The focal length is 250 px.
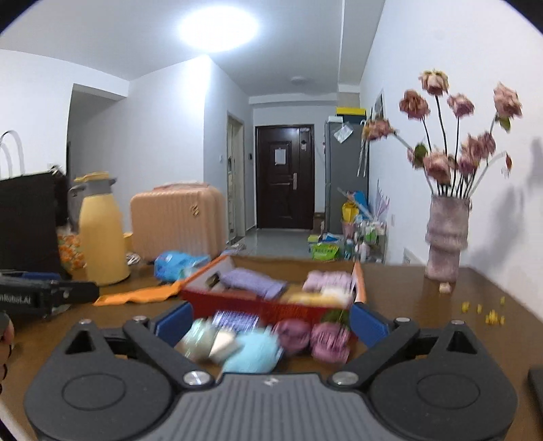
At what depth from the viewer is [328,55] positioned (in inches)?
100.67

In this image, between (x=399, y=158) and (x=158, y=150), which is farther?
(x=158, y=150)

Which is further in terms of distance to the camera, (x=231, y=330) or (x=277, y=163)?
(x=277, y=163)

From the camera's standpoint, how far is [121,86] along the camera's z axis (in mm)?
2635

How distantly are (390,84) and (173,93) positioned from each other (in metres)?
2.57

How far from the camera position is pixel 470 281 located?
56.8 cm

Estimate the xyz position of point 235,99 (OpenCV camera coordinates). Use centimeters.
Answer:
(-60.6, -239.6, 363.5)

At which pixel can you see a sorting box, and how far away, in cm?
(258, 305), 39.9 cm

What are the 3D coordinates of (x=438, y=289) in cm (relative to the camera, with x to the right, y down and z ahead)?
(43.1, 11.5, 54.6)

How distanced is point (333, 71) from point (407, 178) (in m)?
2.62

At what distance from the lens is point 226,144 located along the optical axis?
11.497 feet

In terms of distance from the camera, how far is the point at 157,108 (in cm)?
273.7

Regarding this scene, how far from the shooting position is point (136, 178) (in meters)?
3.01

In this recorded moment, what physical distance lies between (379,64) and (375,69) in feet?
0.72

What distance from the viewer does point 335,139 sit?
9.519ft

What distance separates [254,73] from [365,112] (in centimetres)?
178.2

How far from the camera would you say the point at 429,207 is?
116.4 cm

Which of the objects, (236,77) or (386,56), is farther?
(236,77)
